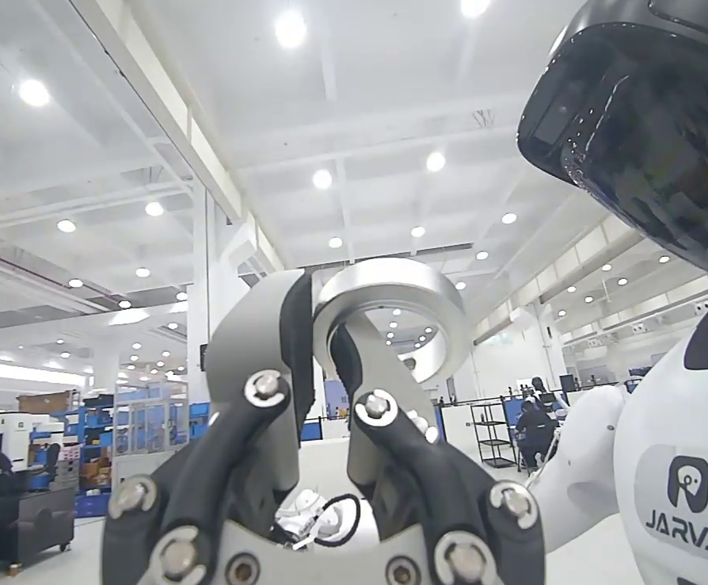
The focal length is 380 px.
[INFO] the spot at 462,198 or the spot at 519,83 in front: the spot at 519,83
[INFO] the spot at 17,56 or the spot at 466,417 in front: the spot at 17,56
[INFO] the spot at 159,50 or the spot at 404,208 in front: the spot at 159,50
